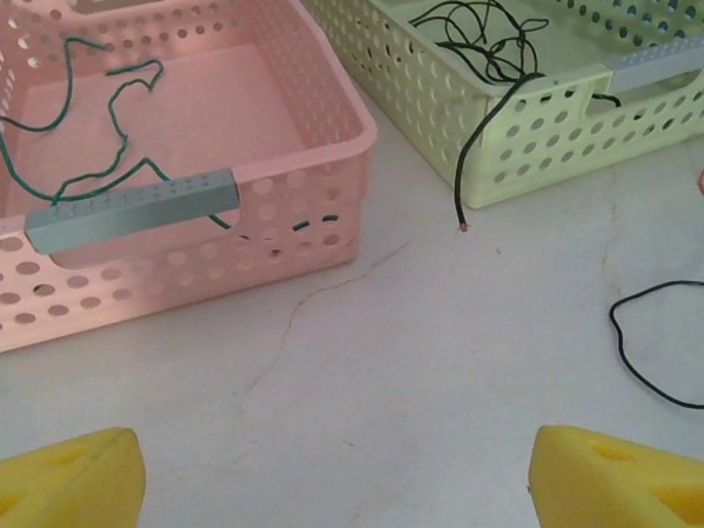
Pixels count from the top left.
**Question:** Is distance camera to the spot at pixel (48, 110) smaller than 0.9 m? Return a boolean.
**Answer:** True

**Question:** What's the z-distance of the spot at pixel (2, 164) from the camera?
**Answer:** Approximately 325 mm.

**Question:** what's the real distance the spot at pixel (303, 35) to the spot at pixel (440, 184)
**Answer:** Approximately 118 mm.

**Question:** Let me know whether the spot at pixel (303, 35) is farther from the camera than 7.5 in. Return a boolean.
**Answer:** True

